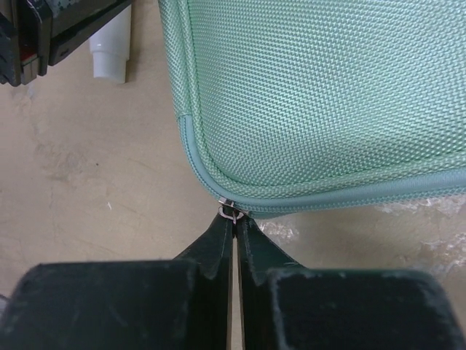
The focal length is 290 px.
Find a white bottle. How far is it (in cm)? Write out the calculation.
Location: (111, 41)
Edge pixels: (89, 43), (129, 44)
Span in pixels = √((129 − 89)² + (44 − 43)²) = 40 px
Physical span ≈ 3.1 cm
Distance = focal length × physical span / span in pixels = 290 × 3.1 / 40 = 22.5 cm
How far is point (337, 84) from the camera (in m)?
0.11
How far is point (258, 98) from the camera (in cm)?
11.7
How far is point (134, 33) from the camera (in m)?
0.25
